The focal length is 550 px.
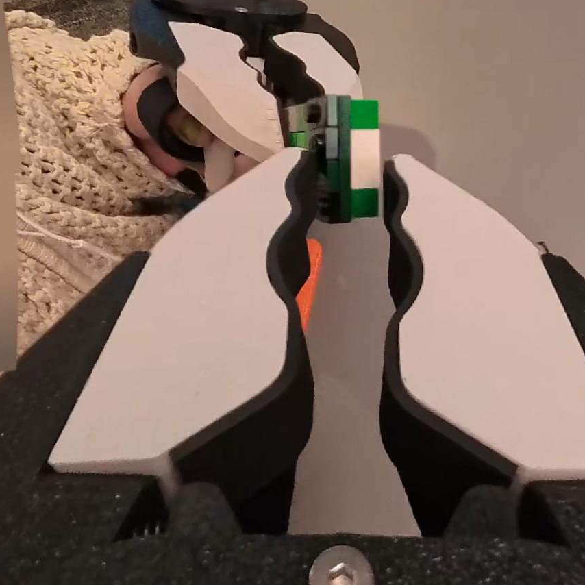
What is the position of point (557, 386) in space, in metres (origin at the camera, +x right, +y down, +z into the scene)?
(0.035, 0.012, 0.072)

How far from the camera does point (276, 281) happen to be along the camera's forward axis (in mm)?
91

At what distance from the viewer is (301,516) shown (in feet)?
0.902

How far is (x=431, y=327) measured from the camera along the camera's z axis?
0.264 ft

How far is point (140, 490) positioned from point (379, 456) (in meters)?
0.216

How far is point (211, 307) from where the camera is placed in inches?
3.39

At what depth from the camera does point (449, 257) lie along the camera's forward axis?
0.091m

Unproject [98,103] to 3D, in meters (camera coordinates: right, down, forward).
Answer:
(-0.099, -0.099, 0.284)

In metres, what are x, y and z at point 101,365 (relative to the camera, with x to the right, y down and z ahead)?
(-0.025, 0.009, 0.080)

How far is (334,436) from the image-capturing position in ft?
0.913

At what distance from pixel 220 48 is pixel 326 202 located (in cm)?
9.0

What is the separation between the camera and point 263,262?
93mm

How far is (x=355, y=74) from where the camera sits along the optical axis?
20.5cm

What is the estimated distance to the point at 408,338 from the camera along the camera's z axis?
7.9 cm
